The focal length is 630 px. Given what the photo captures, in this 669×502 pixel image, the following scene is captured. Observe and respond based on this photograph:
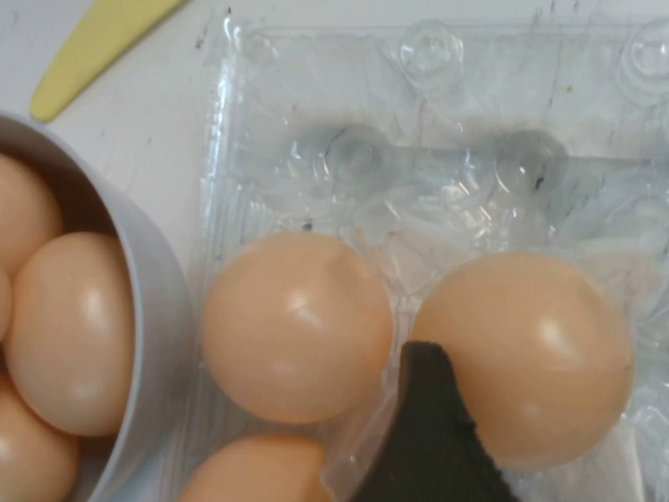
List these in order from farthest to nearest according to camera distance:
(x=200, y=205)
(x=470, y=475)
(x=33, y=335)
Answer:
(x=200, y=205), (x=33, y=335), (x=470, y=475)

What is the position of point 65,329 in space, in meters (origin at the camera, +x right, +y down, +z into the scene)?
(-0.062, 0.017, 0.148)

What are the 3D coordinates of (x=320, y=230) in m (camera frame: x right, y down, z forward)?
(-0.005, -0.007, 0.174)

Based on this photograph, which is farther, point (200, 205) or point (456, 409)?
point (200, 205)

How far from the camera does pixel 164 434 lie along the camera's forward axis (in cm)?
17.7

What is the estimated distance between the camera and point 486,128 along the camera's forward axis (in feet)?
0.539

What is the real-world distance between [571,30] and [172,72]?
11.6cm

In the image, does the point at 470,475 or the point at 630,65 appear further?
the point at 630,65

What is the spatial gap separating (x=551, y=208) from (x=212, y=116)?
0.101m

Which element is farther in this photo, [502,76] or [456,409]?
[502,76]

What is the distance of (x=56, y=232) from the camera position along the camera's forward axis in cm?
17.6

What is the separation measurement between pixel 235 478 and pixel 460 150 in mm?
97

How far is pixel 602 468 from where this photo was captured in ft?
0.482

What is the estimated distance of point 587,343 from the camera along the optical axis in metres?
0.121

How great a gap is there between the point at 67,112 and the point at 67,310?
0.293ft

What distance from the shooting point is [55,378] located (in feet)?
0.489

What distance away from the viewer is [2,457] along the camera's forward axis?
15.6 cm

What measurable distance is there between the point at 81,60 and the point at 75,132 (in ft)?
0.078

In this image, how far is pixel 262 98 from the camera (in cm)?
18.6

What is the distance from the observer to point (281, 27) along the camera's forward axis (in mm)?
188

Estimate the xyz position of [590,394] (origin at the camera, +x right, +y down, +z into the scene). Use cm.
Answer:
(4.7, 2.6, 12.0)

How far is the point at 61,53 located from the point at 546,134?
15.7cm

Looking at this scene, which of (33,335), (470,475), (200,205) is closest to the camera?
(470,475)
